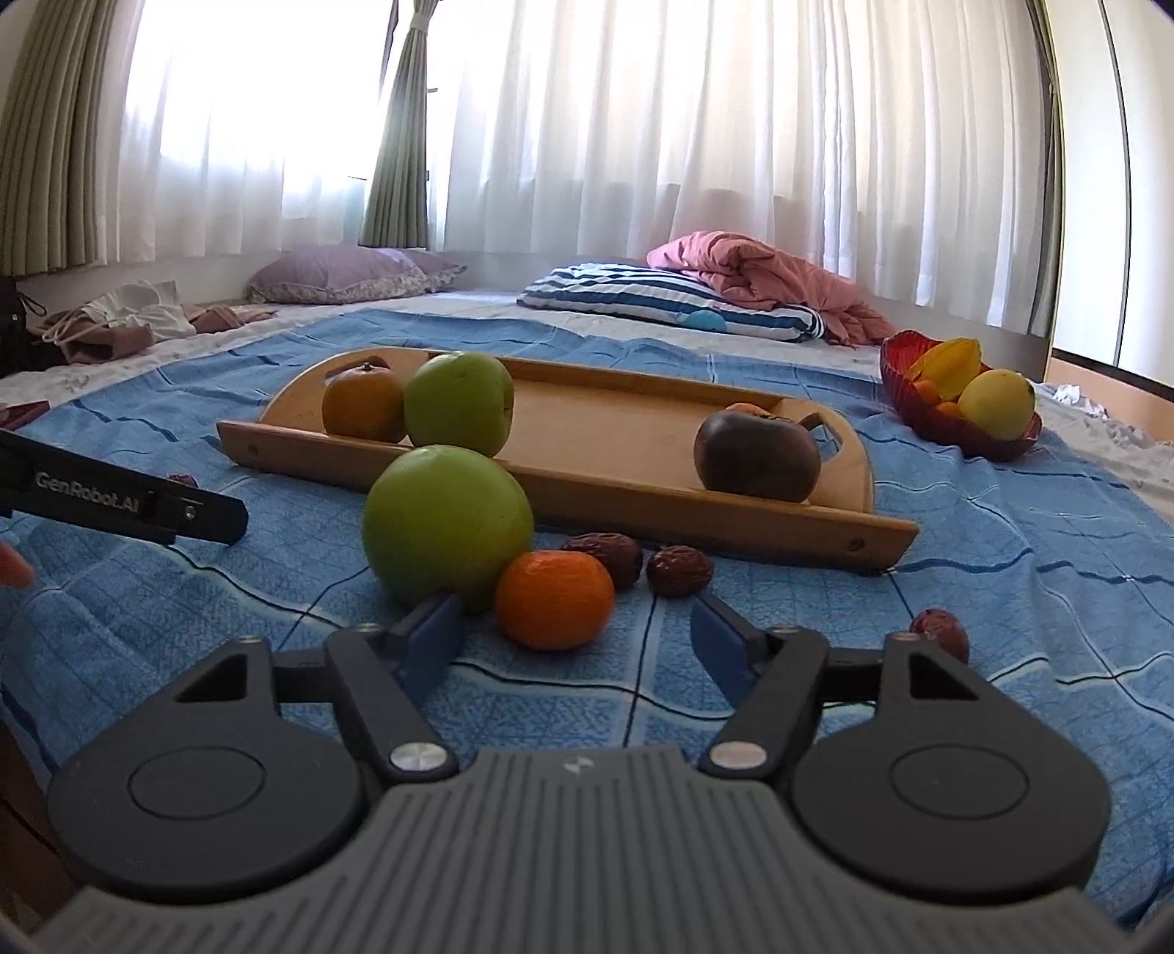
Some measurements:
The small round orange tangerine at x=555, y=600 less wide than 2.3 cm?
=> no
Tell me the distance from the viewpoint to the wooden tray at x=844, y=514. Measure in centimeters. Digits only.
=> 22.5
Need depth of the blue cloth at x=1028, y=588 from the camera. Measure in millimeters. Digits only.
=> 193
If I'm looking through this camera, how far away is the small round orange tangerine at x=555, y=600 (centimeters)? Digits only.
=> 15.7
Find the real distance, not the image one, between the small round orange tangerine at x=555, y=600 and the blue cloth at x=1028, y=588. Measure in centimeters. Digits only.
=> 22.7
